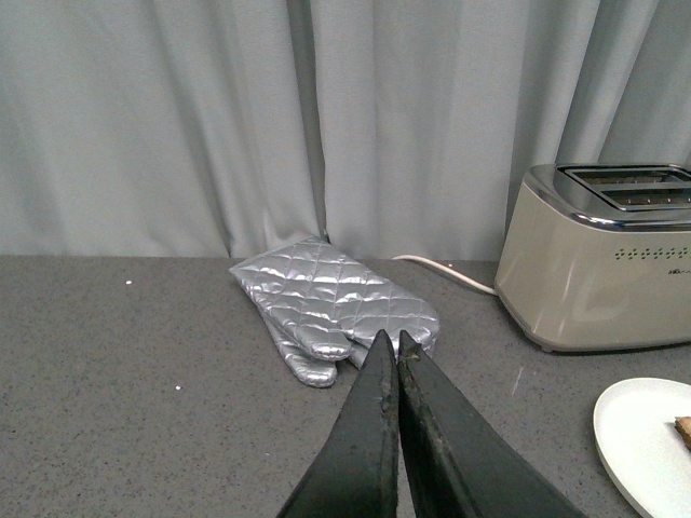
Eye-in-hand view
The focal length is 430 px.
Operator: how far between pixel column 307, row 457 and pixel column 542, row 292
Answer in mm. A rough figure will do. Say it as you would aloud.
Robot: three hundred two millimetres
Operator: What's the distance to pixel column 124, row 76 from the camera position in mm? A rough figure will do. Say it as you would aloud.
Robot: five hundred sixteen millimetres
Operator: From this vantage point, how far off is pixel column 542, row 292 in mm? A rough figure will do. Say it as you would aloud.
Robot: four hundred seventy-four millimetres
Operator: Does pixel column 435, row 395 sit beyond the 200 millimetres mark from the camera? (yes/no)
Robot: no
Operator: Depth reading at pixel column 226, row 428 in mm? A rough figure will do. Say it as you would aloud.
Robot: four hundred five millimetres
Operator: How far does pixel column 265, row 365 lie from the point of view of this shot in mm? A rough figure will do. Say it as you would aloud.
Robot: four hundred seventy-eight millimetres
